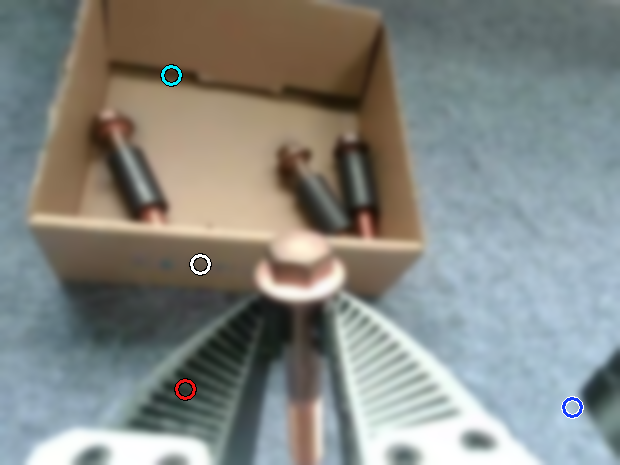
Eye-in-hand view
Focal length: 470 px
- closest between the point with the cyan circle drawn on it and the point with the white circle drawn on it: the point with the white circle drawn on it
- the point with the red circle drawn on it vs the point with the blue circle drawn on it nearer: the point with the red circle drawn on it
